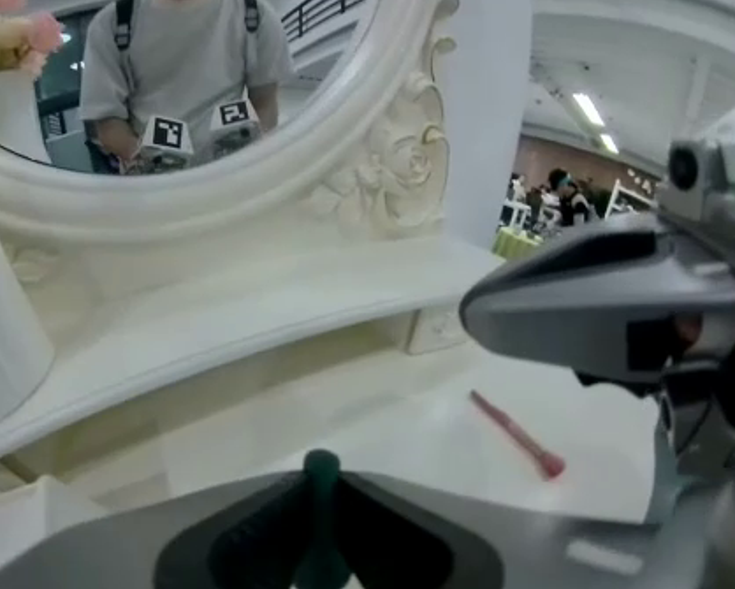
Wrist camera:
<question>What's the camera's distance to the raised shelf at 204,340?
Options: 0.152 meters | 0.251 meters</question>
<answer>0.152 meters</answer>
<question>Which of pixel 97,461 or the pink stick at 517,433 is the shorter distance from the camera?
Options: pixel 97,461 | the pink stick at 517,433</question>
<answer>pixel 97,461</answer>
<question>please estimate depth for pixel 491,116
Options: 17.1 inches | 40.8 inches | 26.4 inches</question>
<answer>17.1 inches</answer>
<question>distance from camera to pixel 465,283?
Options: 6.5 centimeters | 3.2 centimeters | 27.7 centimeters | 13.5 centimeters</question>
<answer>27.7 centimeters</answer>
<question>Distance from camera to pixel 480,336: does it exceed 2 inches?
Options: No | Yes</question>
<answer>Yes</answer>
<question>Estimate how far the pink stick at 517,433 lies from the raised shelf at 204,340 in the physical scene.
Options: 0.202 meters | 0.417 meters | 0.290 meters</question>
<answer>0.290 meters</answer>
